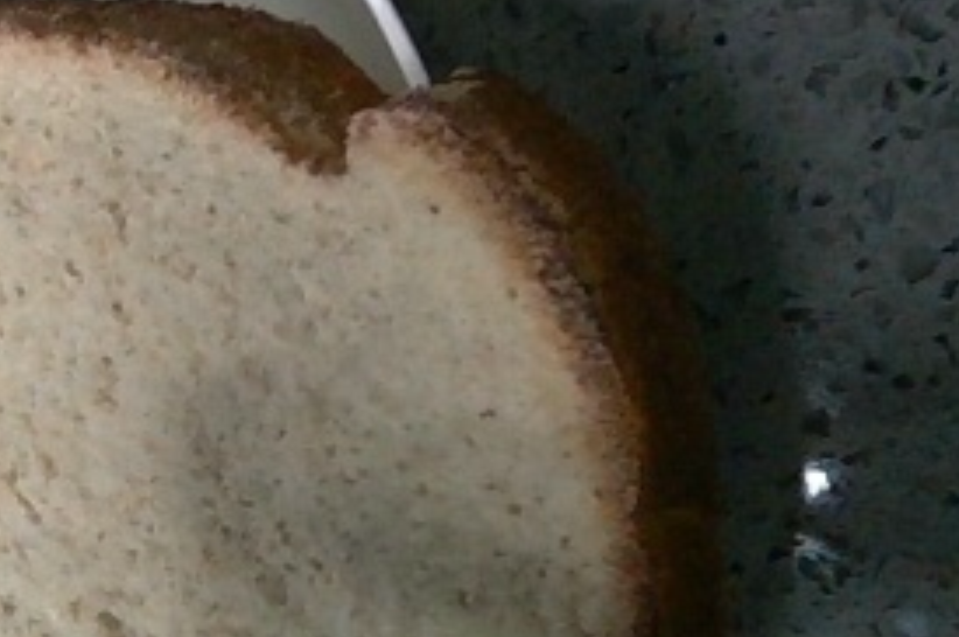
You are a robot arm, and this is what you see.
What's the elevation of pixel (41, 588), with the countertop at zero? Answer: 26 millimeters.
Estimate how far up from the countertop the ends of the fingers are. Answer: 39 millimeters.
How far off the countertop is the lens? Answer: 129 millimeters.
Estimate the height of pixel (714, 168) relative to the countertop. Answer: 0 millimeters.
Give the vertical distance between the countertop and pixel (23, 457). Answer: 26 millimeters.
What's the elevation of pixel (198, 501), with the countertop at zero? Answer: 29 millimeters.
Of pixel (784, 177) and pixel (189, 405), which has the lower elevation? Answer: Pixel (784, 177).
